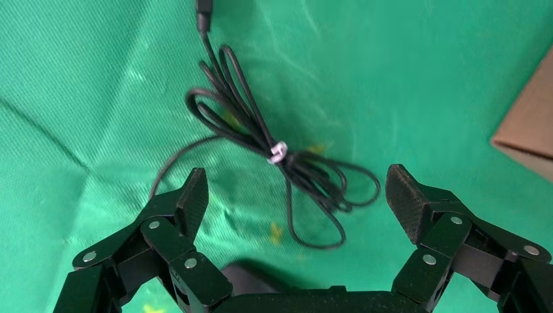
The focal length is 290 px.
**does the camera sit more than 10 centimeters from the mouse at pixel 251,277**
yes

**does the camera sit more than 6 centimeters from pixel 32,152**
yes

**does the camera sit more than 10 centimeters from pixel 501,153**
yes

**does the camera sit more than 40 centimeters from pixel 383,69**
no

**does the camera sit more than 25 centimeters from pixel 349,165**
no

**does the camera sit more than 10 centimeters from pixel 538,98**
yes

